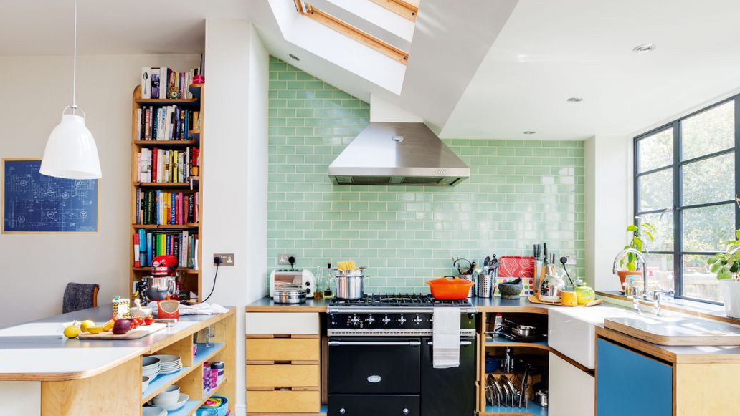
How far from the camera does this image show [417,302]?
390 cm

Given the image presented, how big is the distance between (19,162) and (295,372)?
2.95 m

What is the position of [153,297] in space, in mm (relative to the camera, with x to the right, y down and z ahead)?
(-1418, 585, 3268)

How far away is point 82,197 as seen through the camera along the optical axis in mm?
4203

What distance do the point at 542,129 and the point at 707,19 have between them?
211cm

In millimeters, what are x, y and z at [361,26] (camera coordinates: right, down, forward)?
(-54, -1214, 3279)

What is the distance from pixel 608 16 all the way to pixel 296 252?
3148 mm

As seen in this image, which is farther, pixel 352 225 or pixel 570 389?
pixel 352 225

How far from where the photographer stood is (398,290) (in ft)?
14.7

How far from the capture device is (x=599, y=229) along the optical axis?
14.3 feet

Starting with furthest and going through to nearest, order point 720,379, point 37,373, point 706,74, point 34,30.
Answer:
1. point 34,30
2. point 706,74
3. point 720,379
4. point 37,373

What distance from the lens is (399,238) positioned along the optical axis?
452 cm

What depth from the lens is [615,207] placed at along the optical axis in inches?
171

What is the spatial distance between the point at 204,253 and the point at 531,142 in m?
3.03

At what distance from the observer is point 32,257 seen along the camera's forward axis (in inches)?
166

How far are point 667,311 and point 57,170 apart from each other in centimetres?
367

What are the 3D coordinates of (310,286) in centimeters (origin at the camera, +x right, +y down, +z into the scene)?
(-49, 64, 408)

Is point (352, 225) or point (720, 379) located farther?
point (352, 225)

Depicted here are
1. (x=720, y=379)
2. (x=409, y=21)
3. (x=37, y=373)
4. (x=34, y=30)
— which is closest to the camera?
(x=37, y=373)

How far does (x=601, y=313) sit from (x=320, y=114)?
2.79 meters

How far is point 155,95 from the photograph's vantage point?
398cm

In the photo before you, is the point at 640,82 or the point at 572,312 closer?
the point at 640,82

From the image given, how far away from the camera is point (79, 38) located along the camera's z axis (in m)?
3.89
